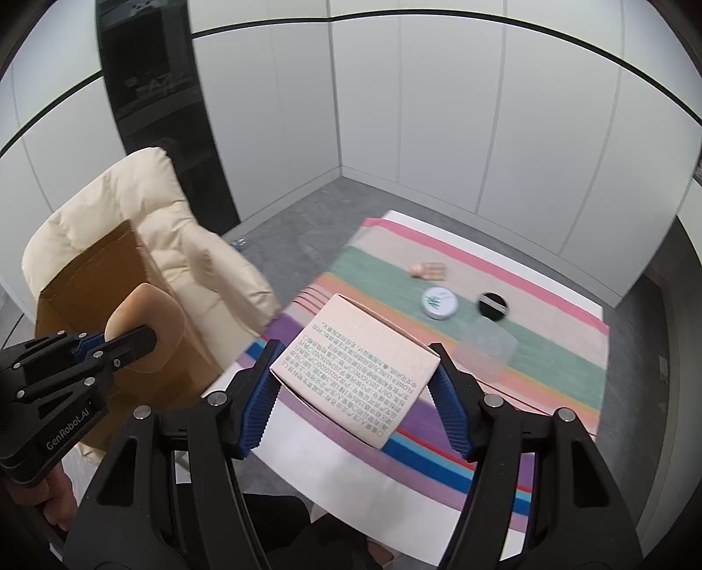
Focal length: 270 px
I'm wondering how far the spot at pixel (386, 129) is from the pale printed carton at (356, 364). Answer in centimeters. Round it.
139
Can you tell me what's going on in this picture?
A black gripper holds a pale printed box above a table with a striped cloth and a few small items, while another gripper at the left holds a beige object near a cardboard box by a cream padded chair.
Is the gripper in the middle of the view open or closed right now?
Partly open, around a box
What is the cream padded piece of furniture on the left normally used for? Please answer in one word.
Sitting
Check whether the distance from the camera to the small pink bottle at (428, 270) is below 60 centimetres.
yes
Is the pale printed carton at (356, 364) or is the spot at pixel (331, 243) the farther one from the camera?
spot at pixel (331, 243)
I'd like to know the distance between the small pink bottle at (428, 270) and the spot at pixel (331, 243). Answer in centimeters. Round it.
82
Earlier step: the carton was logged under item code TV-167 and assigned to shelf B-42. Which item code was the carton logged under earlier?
The carton was logged under item code TV-167.
